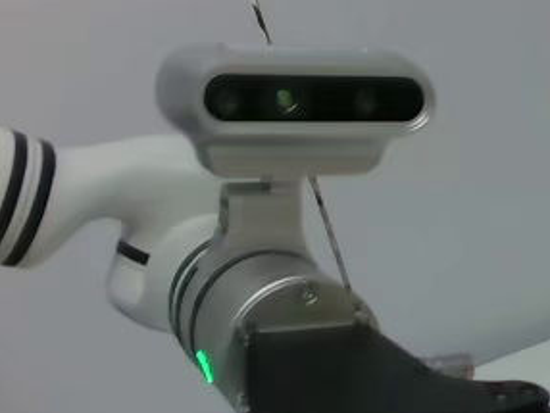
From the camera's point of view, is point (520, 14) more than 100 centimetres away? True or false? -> false
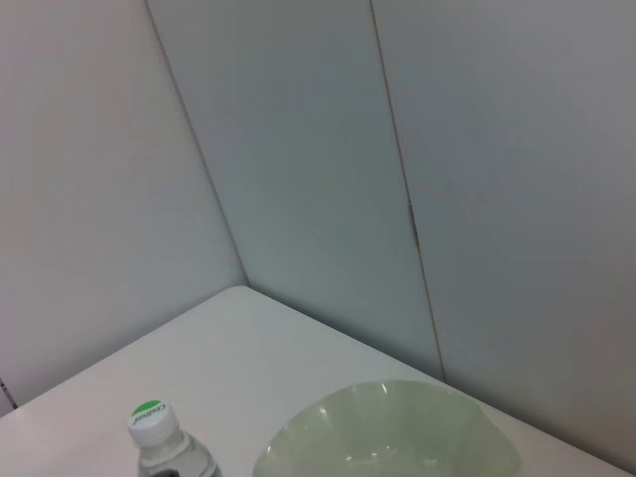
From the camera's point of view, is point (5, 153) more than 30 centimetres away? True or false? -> true
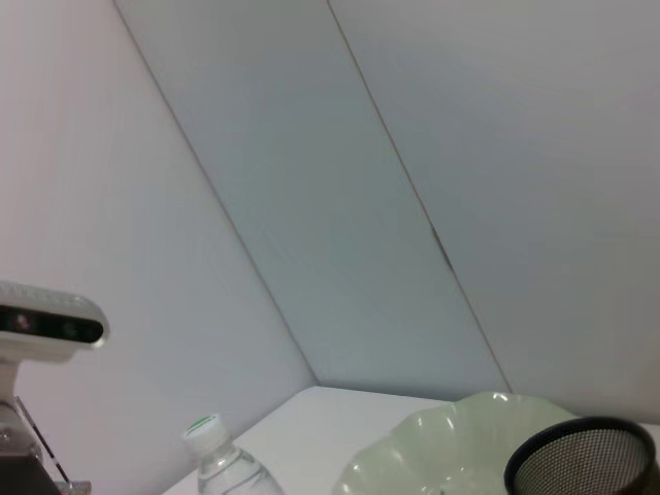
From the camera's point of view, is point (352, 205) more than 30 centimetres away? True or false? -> true
